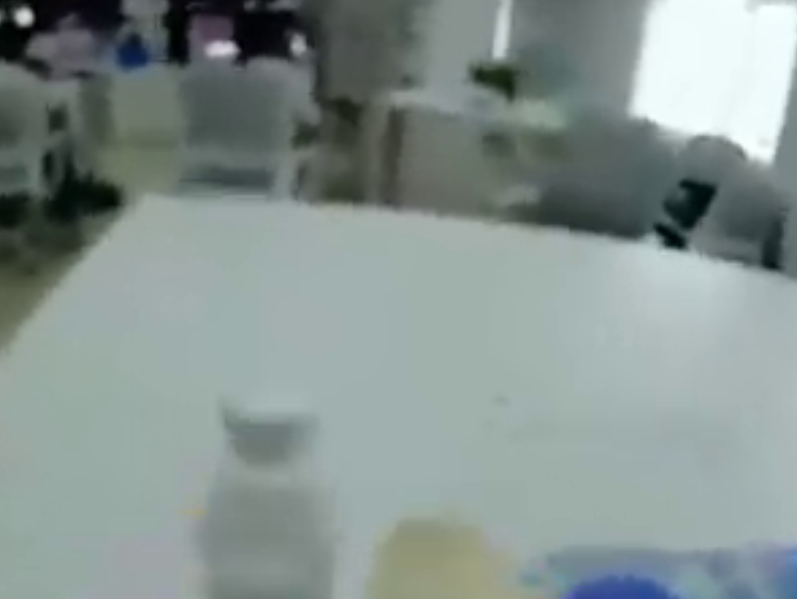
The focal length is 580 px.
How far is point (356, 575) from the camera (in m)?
0.326
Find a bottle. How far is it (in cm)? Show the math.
Position in the image: (264, 532)
Opposite edges: (201, 525), (329, 525)
Size in pixels = 329 - 201 = 128 px
Actual size ≈ 4.4 cm
Depth = focal length * actual size / size in pixels = 580 * 4.4 / 128 = 19.9 cm
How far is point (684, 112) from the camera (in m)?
3.211
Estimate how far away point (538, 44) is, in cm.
457.1
